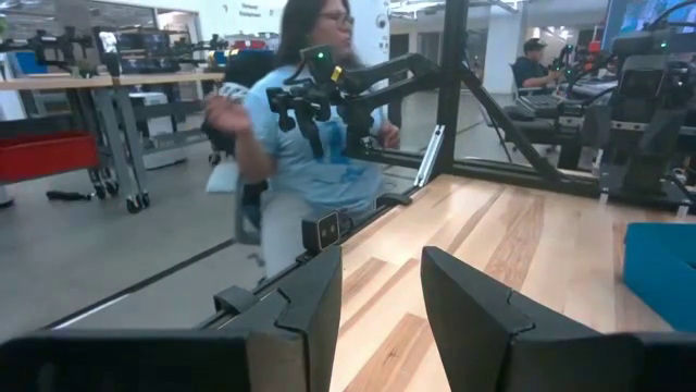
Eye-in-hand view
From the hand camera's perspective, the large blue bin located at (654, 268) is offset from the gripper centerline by 13.2 centimeters down.
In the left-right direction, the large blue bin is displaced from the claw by 29.5 centimeters to the right.
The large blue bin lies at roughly 35.1 centimeters from the camera.
